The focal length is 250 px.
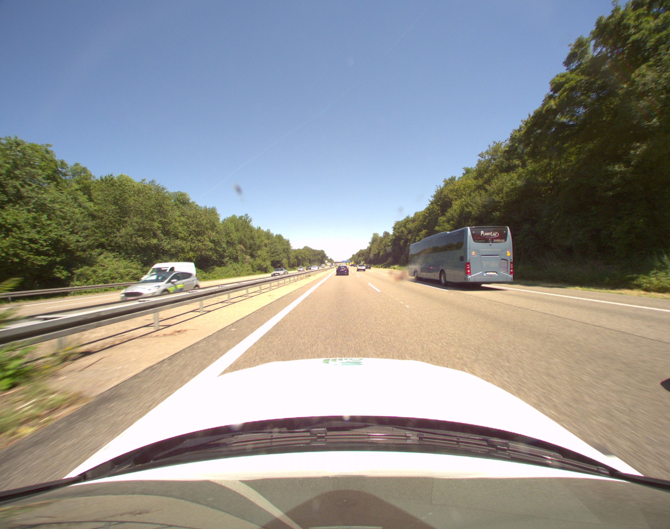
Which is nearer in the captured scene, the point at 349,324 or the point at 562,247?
the point at 349,324

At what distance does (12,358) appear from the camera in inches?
132

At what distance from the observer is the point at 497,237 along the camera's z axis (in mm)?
11925

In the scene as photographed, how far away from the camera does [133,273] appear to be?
1306 inches

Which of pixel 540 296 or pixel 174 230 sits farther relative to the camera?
pixel 174 230

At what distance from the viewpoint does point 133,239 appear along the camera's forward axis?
112 feet

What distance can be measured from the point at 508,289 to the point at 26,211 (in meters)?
40.7

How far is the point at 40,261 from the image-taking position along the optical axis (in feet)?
72.6

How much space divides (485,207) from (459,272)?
17.3 metres

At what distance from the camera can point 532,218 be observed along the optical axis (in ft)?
74.4

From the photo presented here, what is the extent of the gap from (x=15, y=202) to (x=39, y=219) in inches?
193

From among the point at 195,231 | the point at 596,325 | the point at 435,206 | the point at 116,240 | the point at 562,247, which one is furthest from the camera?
the point at 195,231

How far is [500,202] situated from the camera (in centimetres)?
2445

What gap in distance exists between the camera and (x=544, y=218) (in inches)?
817

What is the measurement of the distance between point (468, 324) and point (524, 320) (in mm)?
1596

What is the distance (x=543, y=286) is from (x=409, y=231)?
5676 centimetres

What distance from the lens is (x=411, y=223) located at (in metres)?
68.1

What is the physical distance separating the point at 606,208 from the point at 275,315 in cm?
2150

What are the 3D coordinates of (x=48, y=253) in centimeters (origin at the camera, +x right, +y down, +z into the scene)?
(-2734, -99, 2450)

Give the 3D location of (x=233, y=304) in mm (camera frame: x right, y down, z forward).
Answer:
(-3919, 1515, 9775)

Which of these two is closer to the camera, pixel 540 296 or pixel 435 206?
pixel 540 296

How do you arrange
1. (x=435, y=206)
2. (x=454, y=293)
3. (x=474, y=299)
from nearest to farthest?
(x=474, y=299) < (x=454, y=293) < (x=435, y=206)

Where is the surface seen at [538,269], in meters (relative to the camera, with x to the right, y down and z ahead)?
(16.80, 0.38, 20.44)
